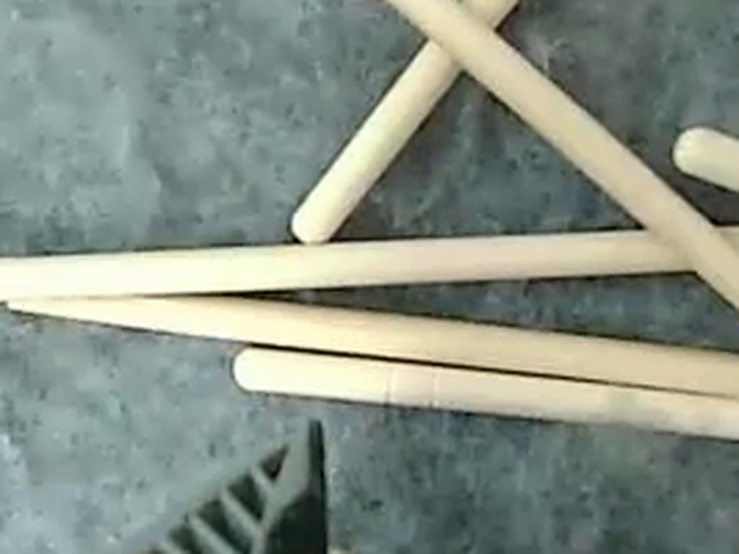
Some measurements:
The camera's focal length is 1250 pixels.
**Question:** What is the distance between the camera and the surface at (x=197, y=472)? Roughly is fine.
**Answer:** 7 inches

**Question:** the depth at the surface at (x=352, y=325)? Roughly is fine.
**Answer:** 6 inches

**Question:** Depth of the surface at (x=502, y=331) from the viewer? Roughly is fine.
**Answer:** 6 inches

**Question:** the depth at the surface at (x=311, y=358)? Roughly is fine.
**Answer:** 6 inches

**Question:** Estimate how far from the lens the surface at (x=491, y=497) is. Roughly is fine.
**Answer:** 7 inches

